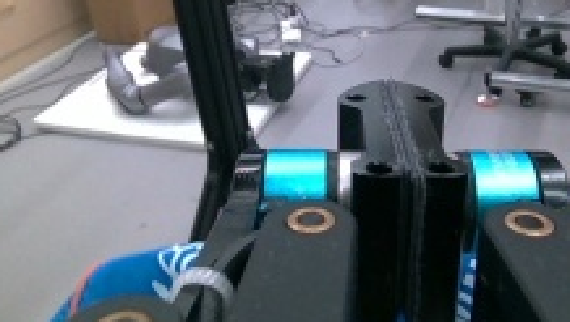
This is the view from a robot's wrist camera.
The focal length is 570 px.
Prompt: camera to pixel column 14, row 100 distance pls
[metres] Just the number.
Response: 2.32

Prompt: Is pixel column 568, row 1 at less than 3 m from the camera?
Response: Yep

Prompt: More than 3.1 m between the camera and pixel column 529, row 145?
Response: Nope

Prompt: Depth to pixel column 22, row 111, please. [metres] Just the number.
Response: 2.25

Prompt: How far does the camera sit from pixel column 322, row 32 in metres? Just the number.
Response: 2.53

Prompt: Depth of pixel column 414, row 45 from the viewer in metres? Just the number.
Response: 2.32

